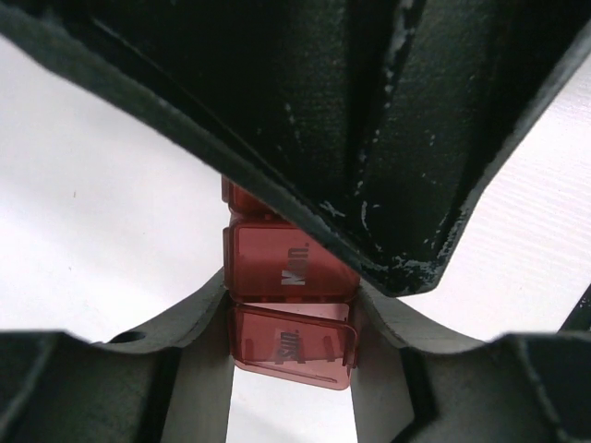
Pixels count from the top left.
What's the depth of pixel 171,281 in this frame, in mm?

423 millimetres

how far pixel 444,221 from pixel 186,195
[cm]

35.1 centimetres

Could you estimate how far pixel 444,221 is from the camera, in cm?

7.2 centimetres

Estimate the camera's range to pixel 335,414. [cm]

38.1 centimetres

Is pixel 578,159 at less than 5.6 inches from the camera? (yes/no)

No

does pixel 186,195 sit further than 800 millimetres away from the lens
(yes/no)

No

